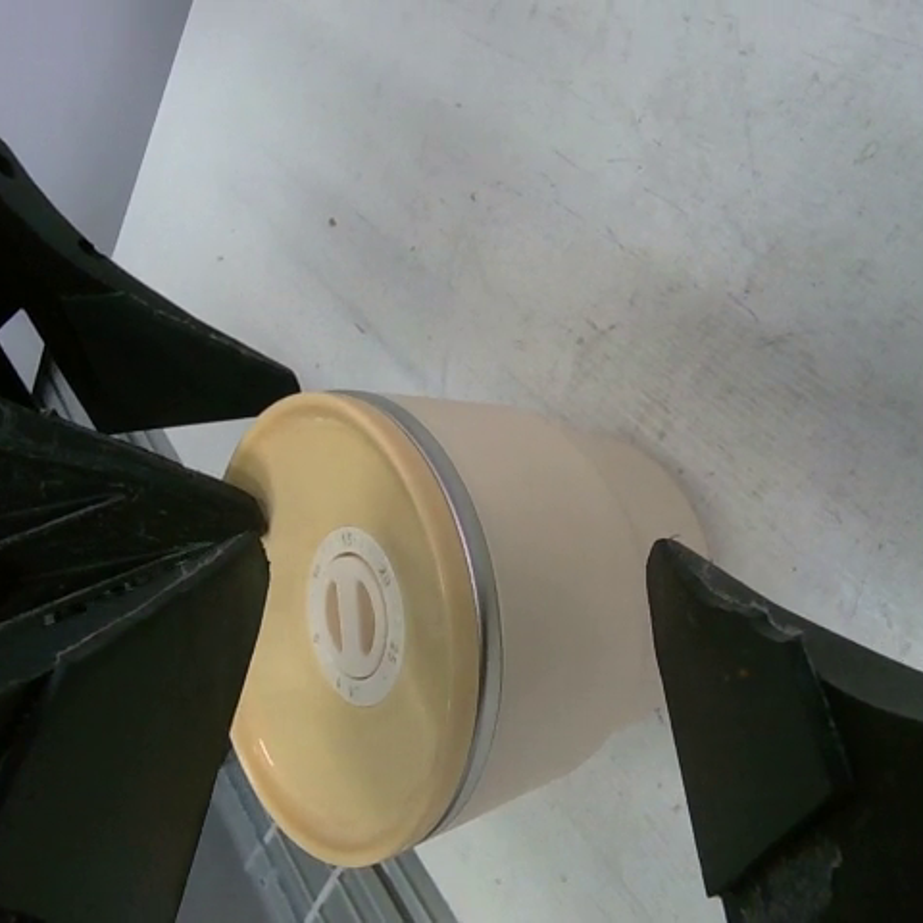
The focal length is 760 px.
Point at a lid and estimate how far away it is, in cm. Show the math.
Position in the image: (352, 731)
Opposite edges: (351, 396), (358, 863)
Size in pixels = sqrt((358 - 351)^2 + (863 - 396)^2) = 467 px
Physical size: about 11.3 cm
Depth = focal length * physical size / size in pixels = 760 * 11.3 / 467 = 18.4 cm
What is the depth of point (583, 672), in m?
0.19
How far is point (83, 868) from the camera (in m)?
0.08
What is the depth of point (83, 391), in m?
0.26
